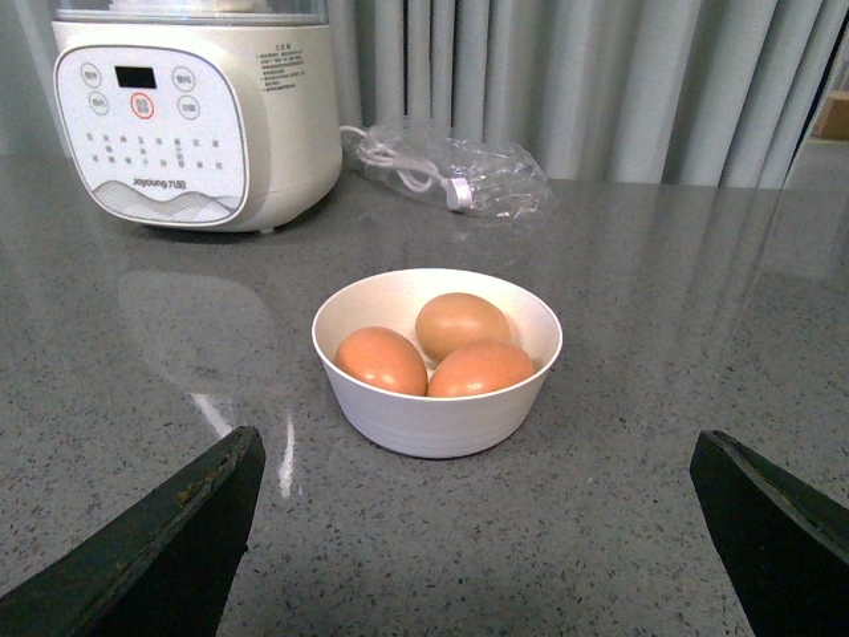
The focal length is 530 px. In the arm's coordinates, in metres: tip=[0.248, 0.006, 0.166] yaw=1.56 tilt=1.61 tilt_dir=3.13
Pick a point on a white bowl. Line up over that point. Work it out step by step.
White bowl: pixel (414, 425)
Where the gripper would land: below the picture
Offset right in the picture ≈ -0.014 m
Offset up in the picture ≈ 0.095 m
Picture right, in the arm's axes = (cos(yaw), sin(yaw)) = (cos(1.56), sin(1.56)) = (0.011, 1.000)
Picture up, in the arm's axes = (-sin(yaw), cos(yaw)) = (-1.000, 0.011)
Move = offset right × picture right + offset up × picture up = -0.014 × (0.011, 1.000) + 0.095 × (-1.000, 0.011) = (-0.095, -0.013) m
Target = tip + move = (0.248, 0.006) + (-0.095, -0.013) = (0.153, -0.007) m
Length of the move = √((-0.095)² + (-0.013)²) = 0.096 m
Already lined up (within 0.02 m)? 0.096 ≥ 0.02, so no
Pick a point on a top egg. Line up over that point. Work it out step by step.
Top egg: pixel (458, 319)
Where the gripper would land: below the picture
Offset right in the picture ≈ 0.007 m
Offset up in the picture ≈ 0.163 m
Picture right, in the arm's axes = (cos(yaw), sin(yaw)) = (cos(1.56), sin(1.56)) = (0.011, 1.000)
Picture up, in the arm's axes = (-sin(yaw), cos(yaw)) = (-1.000, 0.011)
Move = offset right × picture right + offset up × picture up = 0.007 × (0.011, 1.000) + 0.163 × (-1.000, 0.011) = (-0.163, 0.009) m
Target = tip + move = (0.248, 0.006) + (-0.163, 0.009) = (0.085, 0.015) m
Length of the move = √((-0.163)² + 0.009²) = 0.163 m
Already lined up (within 0.02 m)? 0.163 ≥ 0.02, so no
